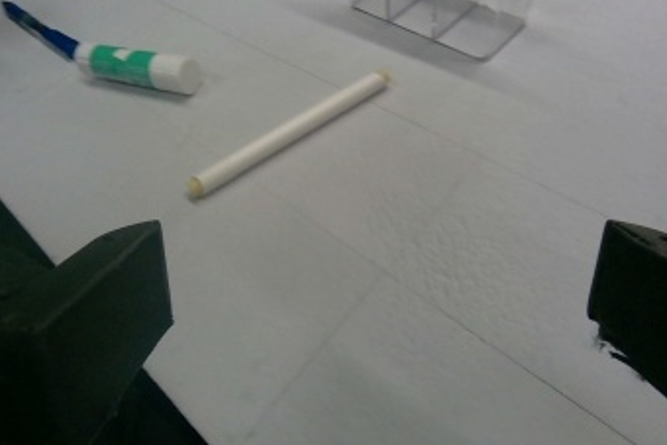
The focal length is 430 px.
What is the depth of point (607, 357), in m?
0.181
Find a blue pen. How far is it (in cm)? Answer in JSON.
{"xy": [51, 38], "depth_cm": 36.0}
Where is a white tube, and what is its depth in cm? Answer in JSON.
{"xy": [316, 116], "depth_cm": 26.9}
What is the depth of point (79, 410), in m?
0.061
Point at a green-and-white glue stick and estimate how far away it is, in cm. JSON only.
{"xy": [153, 69], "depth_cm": 29.4}
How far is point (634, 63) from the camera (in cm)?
27.5
